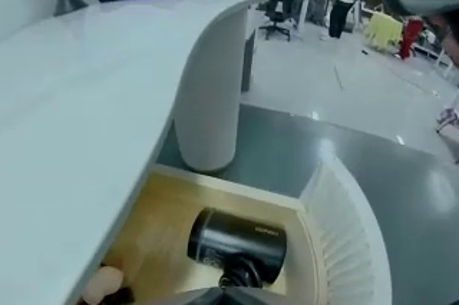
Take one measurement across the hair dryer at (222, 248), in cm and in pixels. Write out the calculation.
Actual span ≈ 11.4 cm
Edges: (189, 239), (283, 265)
Span in the image = sqrt((283 - 189)^2 + (265 - 239)^2) = 98 px
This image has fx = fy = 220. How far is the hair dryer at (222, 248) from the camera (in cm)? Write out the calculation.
Depth = focal length * actual span / span in the image = 220 * 11.4 / 98 = 25.6 cm
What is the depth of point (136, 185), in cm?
9.6
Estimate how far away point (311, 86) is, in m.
2.162
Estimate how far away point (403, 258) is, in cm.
84.3
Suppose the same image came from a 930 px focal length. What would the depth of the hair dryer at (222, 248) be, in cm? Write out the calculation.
Depth = focal length * actual span / span in the image = 930 * 11.4 / 98 = 108.2 cm
